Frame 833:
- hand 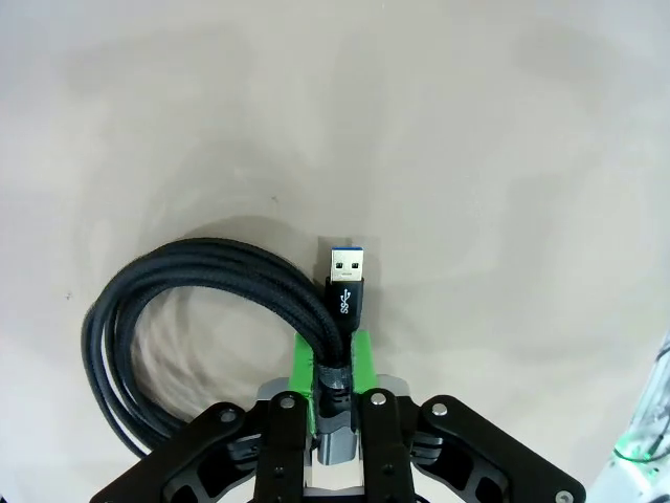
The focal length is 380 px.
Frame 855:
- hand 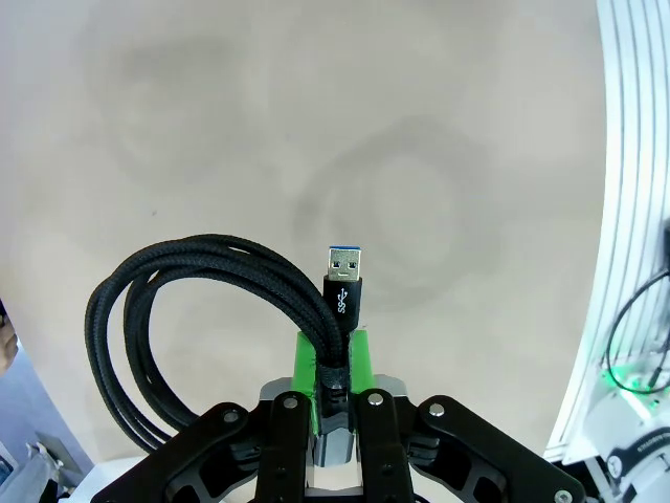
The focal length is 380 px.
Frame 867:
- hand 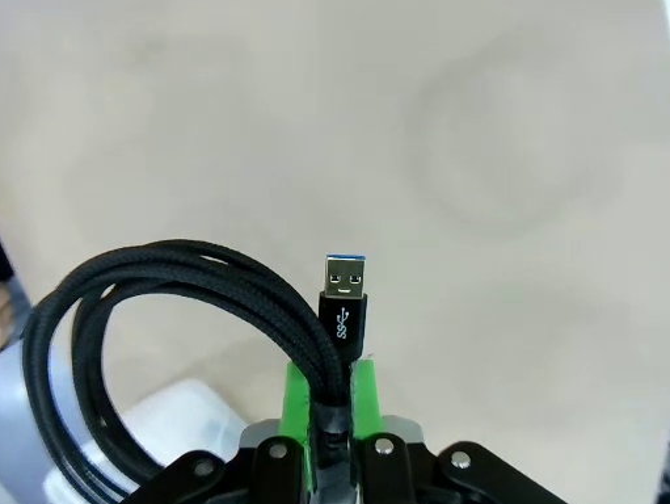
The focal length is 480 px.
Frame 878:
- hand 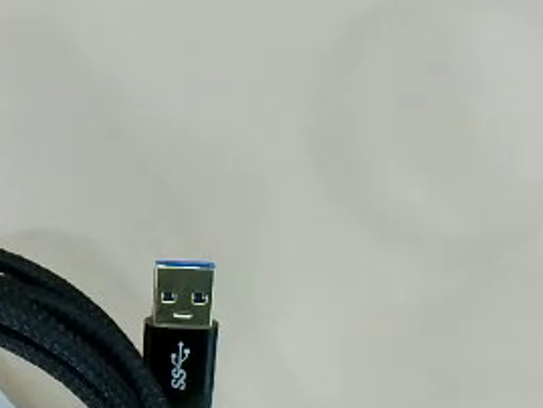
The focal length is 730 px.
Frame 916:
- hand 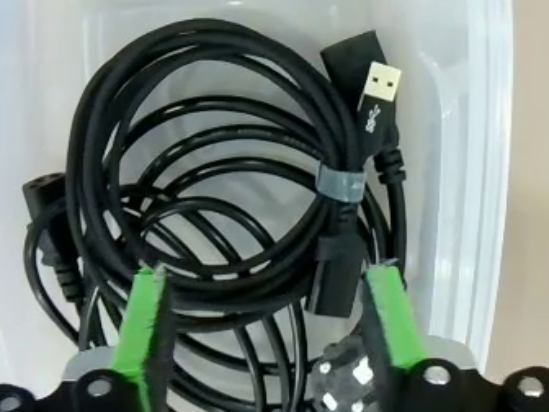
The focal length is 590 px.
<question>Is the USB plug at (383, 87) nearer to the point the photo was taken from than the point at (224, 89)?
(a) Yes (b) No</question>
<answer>a</answer>
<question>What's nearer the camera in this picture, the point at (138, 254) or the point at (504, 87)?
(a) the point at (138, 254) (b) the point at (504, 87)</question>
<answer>b</answer>
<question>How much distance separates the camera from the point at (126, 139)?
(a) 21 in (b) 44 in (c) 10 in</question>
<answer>c</answer>
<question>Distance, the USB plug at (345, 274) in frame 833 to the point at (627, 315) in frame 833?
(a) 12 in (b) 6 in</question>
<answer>b</answer>
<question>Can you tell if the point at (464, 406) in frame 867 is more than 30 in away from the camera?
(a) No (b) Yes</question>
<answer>a</answer>
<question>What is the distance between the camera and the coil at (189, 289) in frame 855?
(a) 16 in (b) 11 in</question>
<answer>b</answer>
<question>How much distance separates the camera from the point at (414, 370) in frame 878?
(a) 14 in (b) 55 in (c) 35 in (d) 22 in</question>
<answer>a</answer>
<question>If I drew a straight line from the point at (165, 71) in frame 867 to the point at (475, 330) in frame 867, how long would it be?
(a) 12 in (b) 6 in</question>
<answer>a</answer>
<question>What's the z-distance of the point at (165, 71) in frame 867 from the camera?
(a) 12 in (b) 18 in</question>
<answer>a</answer>
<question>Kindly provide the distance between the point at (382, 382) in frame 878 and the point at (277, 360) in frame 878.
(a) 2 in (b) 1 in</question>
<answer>a</answer>
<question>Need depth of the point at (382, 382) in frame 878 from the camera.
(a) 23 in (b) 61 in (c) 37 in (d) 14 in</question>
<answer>d</answer>
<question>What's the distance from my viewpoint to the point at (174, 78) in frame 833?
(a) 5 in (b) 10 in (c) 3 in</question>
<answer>a</answer>
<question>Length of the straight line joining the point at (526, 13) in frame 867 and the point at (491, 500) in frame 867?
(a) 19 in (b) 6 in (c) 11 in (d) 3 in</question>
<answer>c</answer>
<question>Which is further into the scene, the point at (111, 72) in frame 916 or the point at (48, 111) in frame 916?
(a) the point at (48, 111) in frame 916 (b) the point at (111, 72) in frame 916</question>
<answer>a</answer>
